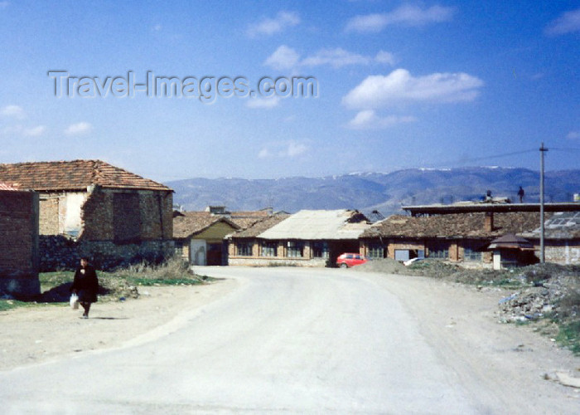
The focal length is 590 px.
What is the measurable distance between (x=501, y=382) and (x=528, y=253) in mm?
37908

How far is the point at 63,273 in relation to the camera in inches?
981

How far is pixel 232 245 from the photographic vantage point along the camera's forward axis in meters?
60.2

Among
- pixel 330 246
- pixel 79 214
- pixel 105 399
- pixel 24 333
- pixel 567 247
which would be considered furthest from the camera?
pixel 330 246

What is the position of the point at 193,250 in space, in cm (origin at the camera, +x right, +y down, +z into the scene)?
(-974, 431, 5916)

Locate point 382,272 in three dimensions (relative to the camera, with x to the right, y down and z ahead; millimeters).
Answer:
(6885, 4847, 43688)

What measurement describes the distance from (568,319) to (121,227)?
24213 millimetres

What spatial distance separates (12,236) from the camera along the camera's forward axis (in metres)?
19.7

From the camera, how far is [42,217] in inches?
1284

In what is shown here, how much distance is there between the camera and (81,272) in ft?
52.1

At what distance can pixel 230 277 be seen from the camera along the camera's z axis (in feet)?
124

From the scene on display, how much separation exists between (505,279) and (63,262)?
23.0 meters

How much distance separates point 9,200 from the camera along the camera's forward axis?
19.8 m

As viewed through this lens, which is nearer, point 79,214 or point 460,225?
point 79,214

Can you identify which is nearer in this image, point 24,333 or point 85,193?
point 24,333

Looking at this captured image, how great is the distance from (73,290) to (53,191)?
17.9m

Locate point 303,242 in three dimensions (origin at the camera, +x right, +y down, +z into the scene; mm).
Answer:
(1300, 3349, 55750)

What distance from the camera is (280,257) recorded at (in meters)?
57.1

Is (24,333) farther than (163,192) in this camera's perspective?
No

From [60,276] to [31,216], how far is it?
3867 mm

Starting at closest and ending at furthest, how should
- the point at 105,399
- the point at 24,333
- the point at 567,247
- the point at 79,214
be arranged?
the point at 105,399, the point at 24,333, the point at 79,214, the point at 567,247

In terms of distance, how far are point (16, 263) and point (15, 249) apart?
479mm

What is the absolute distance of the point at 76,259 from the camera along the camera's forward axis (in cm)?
2894
